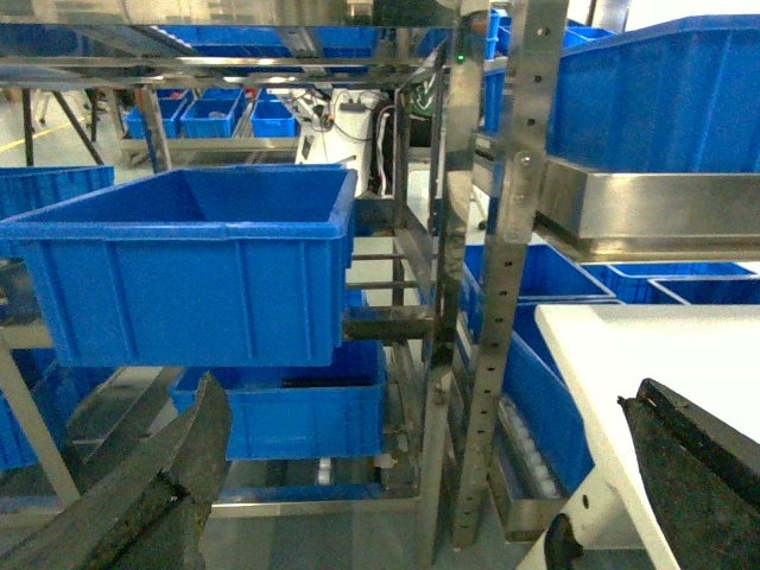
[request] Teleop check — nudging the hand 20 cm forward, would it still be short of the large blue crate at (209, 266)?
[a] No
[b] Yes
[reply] [b] Yes
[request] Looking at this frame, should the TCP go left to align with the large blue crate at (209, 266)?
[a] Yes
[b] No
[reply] [a] Yes
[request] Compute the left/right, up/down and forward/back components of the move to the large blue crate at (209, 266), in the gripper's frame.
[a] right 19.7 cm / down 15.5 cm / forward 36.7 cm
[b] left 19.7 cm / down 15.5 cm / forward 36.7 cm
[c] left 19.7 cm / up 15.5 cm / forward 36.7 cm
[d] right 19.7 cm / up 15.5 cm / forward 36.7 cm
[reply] [b] left 19.7 cm / down 15.5 cm / forward 36.7 cm
